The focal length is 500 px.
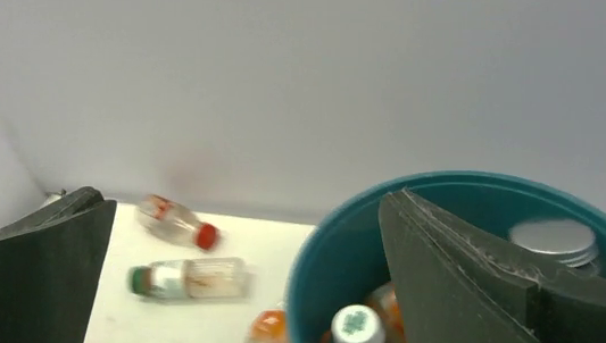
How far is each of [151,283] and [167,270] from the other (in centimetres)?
2.9

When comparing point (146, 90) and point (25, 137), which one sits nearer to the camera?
point (146, 90)

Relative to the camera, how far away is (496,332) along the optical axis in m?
0.087

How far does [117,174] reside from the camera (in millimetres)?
871

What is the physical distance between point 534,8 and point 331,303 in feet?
1.130

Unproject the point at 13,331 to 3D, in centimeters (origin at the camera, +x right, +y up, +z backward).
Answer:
(-5.3, -2.9, -8.7)

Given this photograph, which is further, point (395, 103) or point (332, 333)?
point (395, 103)

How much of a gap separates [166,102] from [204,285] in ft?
0.890

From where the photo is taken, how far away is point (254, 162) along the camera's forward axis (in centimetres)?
75.3

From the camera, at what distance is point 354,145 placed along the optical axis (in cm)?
67.5

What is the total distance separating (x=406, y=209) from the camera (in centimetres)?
13.3

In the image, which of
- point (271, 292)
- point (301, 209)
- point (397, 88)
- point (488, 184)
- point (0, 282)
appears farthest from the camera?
point (301, 209)

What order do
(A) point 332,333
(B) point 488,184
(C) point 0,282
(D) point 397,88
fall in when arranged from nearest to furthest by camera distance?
(C) point 0,282, (A) point 332,333, (B) point 488,184, (D) point 397,88

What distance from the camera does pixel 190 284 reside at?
0.694 metres

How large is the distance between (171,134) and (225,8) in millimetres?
255

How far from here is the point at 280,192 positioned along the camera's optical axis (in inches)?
30.73

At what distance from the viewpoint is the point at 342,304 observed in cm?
43.0

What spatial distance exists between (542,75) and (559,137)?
0.086m

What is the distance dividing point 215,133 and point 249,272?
0.213m

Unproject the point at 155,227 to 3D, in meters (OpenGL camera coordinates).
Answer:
(-0.246, -0.094, -0.808)

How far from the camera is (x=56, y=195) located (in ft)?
3.215

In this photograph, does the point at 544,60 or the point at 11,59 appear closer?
the point at 544,60

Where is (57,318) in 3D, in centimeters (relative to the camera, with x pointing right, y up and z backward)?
(-5.5, -3.3, -10.7)
